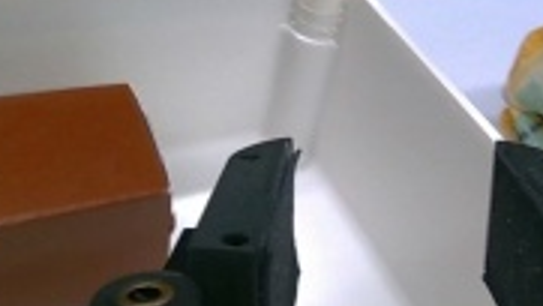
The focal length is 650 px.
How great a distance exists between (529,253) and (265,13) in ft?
0.582

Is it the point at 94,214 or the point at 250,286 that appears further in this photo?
the point at 94,214

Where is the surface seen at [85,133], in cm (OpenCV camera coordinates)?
(-5.4, -0.5, 20.0)

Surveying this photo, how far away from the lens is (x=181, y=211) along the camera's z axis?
9.99 inches

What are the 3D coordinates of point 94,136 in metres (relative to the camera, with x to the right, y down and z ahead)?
(-0.051, -0.004, 0.200)

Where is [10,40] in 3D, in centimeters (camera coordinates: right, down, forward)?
(-7.9, -3.4, 21.4)

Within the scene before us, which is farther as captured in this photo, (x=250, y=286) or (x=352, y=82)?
(x=352, y=82)

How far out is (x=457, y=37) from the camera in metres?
0.382

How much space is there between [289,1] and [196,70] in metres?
0.043

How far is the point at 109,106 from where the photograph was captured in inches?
8.26

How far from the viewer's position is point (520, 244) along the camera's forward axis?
91mm

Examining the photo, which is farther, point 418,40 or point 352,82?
point 418,40

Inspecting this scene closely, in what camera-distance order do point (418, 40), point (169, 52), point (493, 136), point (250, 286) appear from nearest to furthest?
point (250, 286) < point (493, 136) < point (169, 52) < point (418, 40)

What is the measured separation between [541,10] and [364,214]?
255 mm

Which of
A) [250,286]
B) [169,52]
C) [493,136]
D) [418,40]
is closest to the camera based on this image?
[250,286]

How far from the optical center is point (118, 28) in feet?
0.746

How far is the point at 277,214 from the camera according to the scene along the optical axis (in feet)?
0.291

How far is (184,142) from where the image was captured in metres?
0.269

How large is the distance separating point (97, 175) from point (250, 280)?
4.75 inches

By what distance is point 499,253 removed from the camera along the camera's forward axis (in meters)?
0.102

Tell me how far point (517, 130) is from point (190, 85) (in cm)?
12.2

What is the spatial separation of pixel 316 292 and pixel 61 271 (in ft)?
0.285

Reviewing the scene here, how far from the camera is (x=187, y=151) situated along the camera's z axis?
0.271 meters
